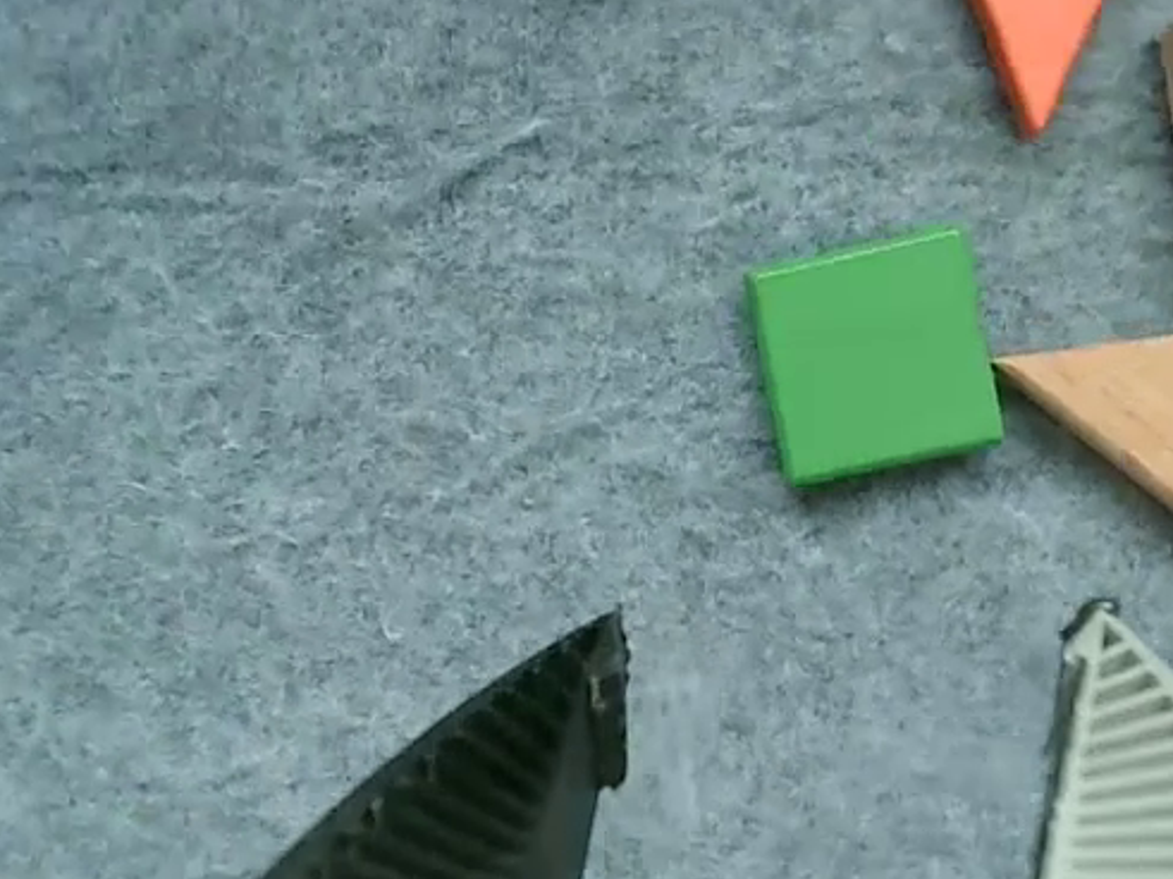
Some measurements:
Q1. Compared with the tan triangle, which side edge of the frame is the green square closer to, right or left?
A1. left

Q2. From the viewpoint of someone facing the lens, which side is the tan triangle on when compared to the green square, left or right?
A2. left

